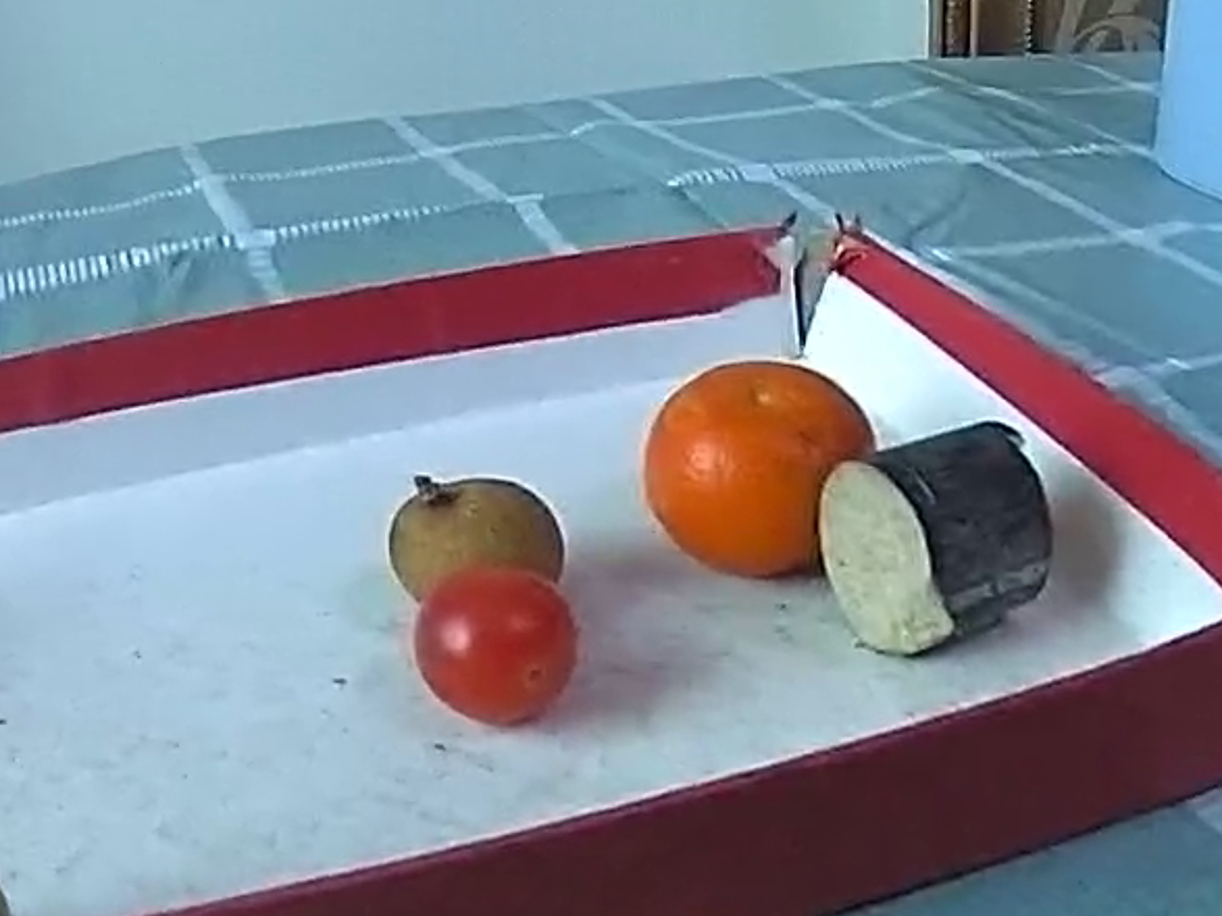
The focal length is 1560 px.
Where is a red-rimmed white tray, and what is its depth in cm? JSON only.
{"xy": [90, 619], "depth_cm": 28.2}
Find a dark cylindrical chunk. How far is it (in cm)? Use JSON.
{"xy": [933, 533], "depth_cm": 25.0}
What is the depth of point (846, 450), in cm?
28.3
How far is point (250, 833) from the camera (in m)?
0.230
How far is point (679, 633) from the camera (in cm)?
27.7
